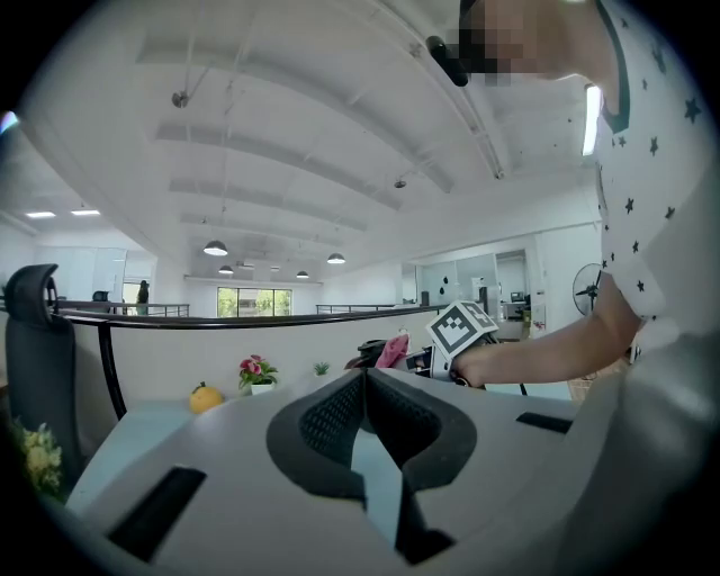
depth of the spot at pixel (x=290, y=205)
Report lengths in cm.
403.4 centimeters
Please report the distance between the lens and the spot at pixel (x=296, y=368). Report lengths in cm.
58.5 centimeters
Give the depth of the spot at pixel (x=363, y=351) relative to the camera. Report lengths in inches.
14.8 inches
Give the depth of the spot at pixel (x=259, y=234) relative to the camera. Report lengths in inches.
196.3 inches
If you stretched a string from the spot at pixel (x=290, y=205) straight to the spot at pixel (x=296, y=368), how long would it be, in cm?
449.6 centimeters
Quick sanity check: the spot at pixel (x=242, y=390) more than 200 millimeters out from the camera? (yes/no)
Yes
